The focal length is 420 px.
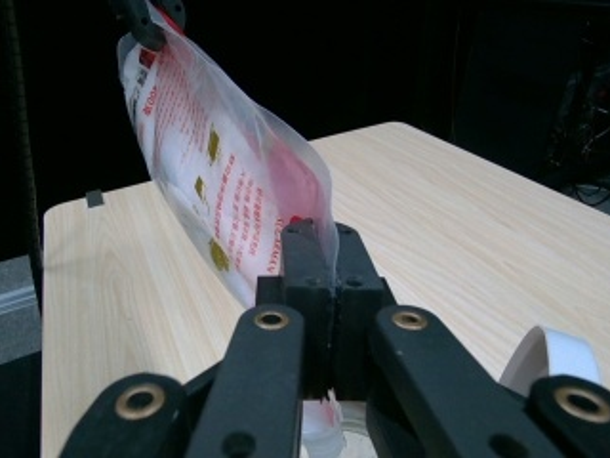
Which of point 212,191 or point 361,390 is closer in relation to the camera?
point 361,390

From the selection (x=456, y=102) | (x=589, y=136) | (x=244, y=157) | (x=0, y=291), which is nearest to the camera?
(x=244, y=157)

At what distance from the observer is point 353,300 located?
0.081 m

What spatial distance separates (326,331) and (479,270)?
37.6cm

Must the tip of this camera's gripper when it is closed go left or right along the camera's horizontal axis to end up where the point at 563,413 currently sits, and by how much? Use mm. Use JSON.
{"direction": "right", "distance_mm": 32}

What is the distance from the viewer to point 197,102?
0.155 metres

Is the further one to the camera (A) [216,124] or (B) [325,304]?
(A) [216,124]

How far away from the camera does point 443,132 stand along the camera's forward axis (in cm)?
161.1

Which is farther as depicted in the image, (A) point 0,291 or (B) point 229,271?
(A) point 0,291

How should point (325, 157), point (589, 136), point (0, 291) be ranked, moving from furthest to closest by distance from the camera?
point (589, 136)
point (0, 291)
point (325, 157)

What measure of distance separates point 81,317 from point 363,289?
0.374m

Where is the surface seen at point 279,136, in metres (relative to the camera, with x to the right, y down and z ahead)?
(-0.007, -0.025, 0.113)

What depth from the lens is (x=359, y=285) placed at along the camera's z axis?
8.2 centimetres

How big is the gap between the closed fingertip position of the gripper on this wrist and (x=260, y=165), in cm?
4.2

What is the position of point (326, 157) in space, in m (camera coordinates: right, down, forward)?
(0.033, -0.110, 0.640)

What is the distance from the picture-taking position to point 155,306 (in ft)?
1.262

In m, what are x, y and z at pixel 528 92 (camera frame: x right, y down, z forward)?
(0.737, -0.451, 1.408)

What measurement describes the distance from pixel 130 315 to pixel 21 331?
1.040 metres

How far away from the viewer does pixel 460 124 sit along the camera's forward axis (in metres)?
1.557

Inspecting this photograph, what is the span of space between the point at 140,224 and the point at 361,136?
1.284 ft

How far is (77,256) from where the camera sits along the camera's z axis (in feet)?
1.480

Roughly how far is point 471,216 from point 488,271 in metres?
0.102

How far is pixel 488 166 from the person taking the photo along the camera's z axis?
23.65 inches

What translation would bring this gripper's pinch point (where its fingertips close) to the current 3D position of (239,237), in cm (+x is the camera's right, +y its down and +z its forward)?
(-2.6, -0.3, 3.6)

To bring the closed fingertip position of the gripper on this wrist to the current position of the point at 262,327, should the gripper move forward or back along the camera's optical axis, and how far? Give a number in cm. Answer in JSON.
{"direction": "back", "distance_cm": 4.3}

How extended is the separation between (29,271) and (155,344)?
50.10 inches

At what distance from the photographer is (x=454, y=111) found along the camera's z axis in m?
1.552
